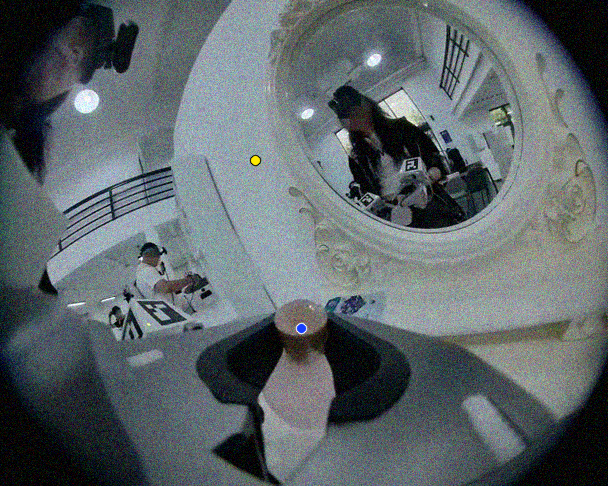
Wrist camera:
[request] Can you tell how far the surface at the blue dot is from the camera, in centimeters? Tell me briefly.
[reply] Maybe 8.6 centimetres.
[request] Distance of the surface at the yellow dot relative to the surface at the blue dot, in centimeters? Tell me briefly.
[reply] Somewhere around 56.8 centimetres.
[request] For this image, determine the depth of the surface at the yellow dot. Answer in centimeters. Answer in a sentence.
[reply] It's about 48.5 centimetres away.
